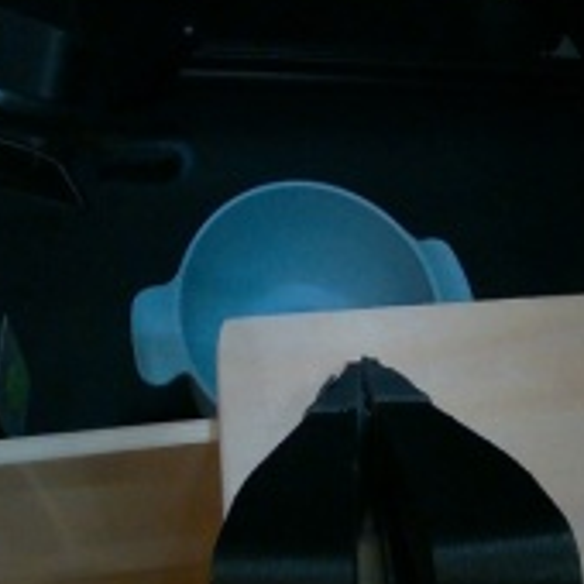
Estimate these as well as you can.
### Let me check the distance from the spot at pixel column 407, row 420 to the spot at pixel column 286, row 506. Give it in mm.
The distance is about 34 mm.

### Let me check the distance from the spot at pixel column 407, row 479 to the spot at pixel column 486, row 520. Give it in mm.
The distance is about 16 mm.

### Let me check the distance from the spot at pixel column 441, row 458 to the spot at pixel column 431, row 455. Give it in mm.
The distance is about 2 mm.

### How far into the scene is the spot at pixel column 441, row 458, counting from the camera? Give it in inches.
The spot at pixel column 441, row 458 sits about 3.6 in away.

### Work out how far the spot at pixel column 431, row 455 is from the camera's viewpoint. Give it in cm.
Approximately 9.2 cm.

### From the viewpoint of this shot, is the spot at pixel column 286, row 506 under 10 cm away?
Yep.

